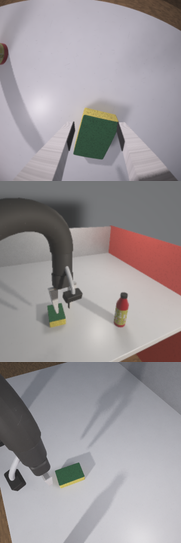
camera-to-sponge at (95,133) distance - 0.197 m.
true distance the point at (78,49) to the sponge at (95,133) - 0.164 m.
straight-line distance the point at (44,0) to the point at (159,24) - 0.256 m.
